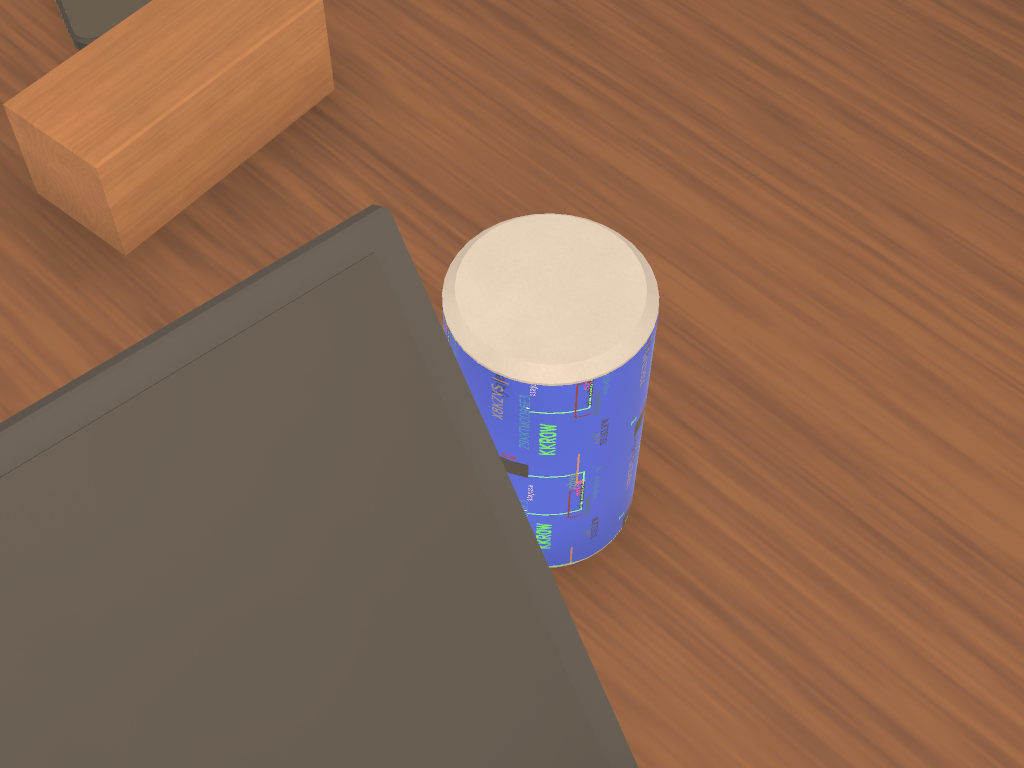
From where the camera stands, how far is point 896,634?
50.3 cm

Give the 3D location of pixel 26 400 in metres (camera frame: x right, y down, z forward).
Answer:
(-0.188, 0.006, 0.559)

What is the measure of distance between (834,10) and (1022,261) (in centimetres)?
16.6

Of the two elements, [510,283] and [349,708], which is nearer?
[349,708]

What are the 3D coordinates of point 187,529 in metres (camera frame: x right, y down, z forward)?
(-0.082, 0.037, 0.363)

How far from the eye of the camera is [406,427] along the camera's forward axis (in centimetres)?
39.1

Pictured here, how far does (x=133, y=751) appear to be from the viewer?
14.45 inches

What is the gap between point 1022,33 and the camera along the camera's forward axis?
0.680 m

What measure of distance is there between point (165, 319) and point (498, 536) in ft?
0.744

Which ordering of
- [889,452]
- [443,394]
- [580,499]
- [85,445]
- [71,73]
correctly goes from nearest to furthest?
[85,445]
[443,394]
[580,499]
[889,452]
[71,73]

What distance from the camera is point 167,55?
0.592m

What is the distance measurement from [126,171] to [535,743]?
28.5cm

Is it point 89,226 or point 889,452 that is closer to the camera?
point 889,452

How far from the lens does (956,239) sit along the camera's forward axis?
23.90 inches

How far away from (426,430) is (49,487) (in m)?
0.101

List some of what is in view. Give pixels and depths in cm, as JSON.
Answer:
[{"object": "can", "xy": [558, 368], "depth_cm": 41.9}]

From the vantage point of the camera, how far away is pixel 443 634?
0.410 metres

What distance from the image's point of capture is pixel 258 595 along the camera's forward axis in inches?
14.84
